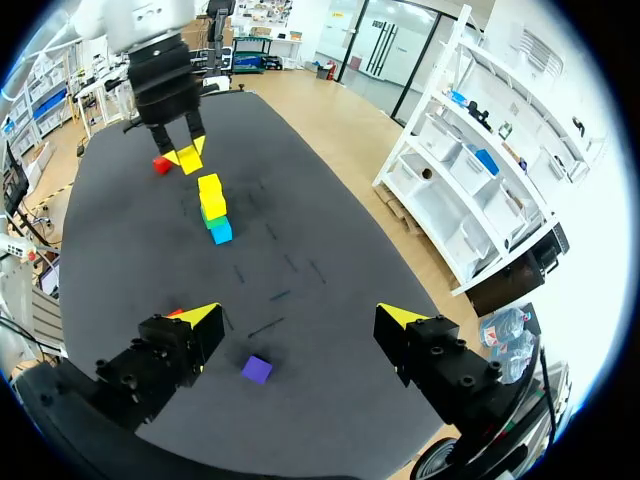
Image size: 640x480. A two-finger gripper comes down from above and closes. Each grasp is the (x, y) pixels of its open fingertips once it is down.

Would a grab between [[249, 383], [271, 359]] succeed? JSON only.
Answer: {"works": true}

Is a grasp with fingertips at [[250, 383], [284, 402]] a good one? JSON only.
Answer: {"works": false, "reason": "finger_hits_object"}

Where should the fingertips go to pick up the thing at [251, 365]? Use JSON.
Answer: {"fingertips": [[239, 359], [274, 377]]}

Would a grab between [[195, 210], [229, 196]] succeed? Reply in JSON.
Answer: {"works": true}

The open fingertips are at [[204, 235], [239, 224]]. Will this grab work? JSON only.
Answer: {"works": false, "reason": "misses"}

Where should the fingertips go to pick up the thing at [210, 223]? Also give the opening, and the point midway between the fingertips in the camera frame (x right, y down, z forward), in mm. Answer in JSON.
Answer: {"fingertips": [[196, 211], [229, 201]], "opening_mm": 55, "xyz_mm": [-142, -42, 297]}

